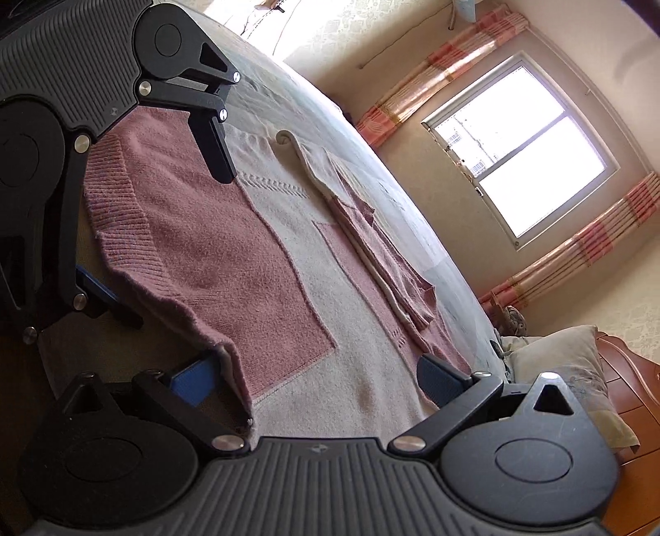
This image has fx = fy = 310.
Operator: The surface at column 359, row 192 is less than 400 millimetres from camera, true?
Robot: No.
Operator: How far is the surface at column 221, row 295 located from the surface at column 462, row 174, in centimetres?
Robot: The distance is about 270.7 centimetres.
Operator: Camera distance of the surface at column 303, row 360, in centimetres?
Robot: Estimated at 22.2 centimetres.
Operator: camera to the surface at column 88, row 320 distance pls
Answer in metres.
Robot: Around 0.122 metres.
